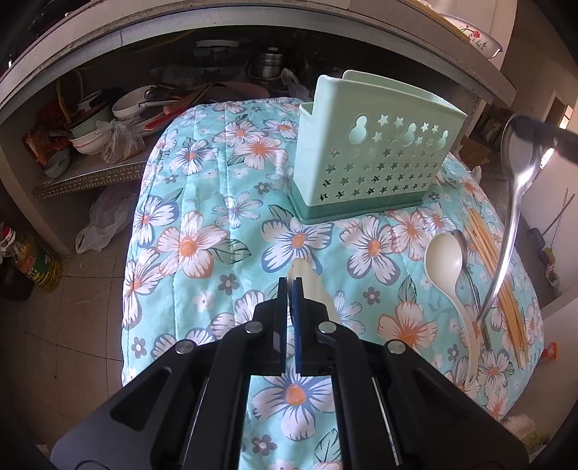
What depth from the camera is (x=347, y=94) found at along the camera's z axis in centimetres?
13.0

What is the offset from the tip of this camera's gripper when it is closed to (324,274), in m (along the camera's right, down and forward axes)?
(0.031, 0.004, 0.061)

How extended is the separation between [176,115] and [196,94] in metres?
0.14

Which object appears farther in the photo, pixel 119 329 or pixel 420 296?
pixel 119 329

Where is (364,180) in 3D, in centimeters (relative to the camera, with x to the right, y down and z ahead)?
(7.4, -4.8, 20.9)

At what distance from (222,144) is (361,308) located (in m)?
0.26

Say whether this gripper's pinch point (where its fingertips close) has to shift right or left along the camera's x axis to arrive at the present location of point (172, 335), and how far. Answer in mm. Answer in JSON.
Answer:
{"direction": "left", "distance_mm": 92}

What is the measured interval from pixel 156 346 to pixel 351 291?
0.17 metres

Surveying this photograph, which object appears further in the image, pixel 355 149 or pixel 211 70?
pixel 211 70

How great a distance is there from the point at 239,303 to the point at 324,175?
0.13 m

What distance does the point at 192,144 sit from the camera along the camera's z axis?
27.6 cm

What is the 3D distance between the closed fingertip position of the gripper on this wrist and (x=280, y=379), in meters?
0.07

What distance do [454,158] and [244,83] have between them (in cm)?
62.8

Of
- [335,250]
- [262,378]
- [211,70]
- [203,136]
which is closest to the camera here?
[262,378]

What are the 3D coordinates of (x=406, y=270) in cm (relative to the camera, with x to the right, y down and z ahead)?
(11.9, 4.2, 20.4)

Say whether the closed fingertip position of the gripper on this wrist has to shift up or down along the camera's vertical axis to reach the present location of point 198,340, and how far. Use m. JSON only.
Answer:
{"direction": "down", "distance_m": 0.049}

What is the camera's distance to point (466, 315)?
0.18 m

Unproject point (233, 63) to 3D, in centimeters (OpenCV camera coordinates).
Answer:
(-19.5, -56.5, 58.3)

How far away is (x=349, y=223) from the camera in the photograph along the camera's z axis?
0.22 m

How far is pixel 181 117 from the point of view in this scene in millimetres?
314

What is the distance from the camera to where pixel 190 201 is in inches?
8.36

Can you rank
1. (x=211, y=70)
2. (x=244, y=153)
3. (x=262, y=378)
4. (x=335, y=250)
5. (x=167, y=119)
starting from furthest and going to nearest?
(x=211, y=70) → (x=167, y=119) → (x=244, y=153) → (x=335, y=250) → (x=262, y=378)

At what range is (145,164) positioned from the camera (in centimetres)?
45.5

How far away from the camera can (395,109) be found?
0.15 meters

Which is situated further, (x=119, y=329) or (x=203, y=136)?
(x=119, y=329)

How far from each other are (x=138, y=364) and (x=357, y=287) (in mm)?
201

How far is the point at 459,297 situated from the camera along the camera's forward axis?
0.19 m
